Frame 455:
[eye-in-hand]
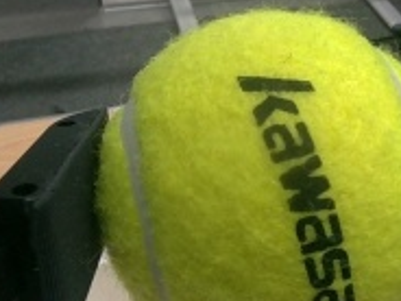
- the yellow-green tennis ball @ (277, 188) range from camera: 7.5 cm.
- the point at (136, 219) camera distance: 8.5 cm.
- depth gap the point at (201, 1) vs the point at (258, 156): 178.5 cm.
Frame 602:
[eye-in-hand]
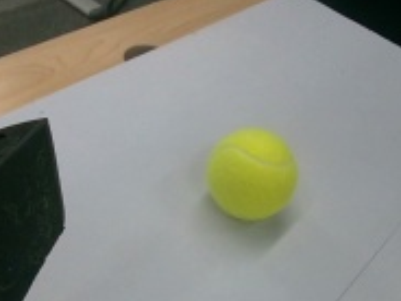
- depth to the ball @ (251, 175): 31.7 cm.
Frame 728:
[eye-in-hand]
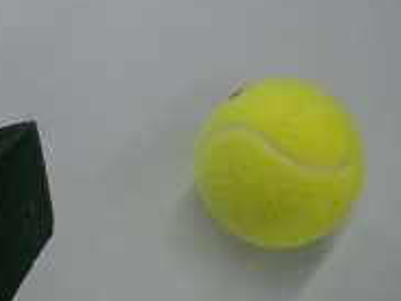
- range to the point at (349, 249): 21.0 cm.
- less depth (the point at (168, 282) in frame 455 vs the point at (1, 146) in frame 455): The point at (168, 282) in frame 455.
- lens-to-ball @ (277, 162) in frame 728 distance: 16.1 cm.
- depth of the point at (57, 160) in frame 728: 21.1 cm.
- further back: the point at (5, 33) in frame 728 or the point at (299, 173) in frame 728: The point at (5, 33) in frame 728.
